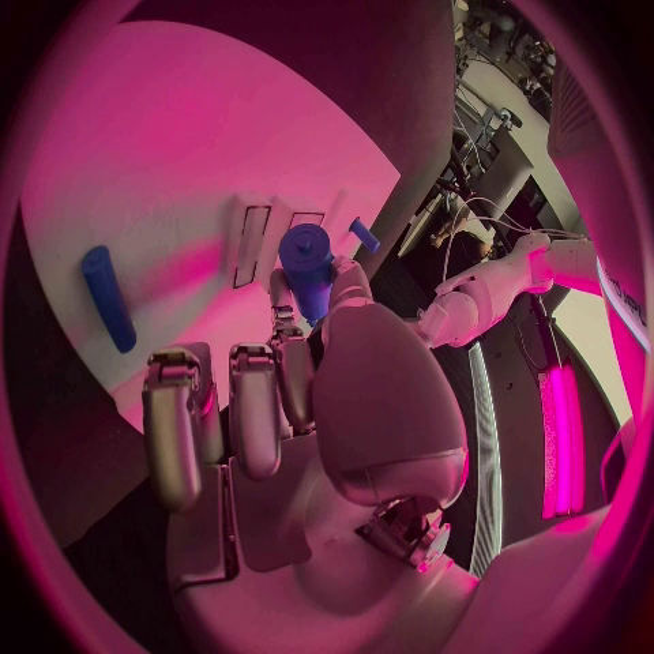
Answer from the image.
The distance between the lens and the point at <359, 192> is 19.5 cm.
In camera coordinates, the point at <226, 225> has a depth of 10.0 cm.
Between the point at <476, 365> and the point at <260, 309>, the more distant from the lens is the point at <476, 365>.
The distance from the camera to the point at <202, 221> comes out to 8.5 cm.
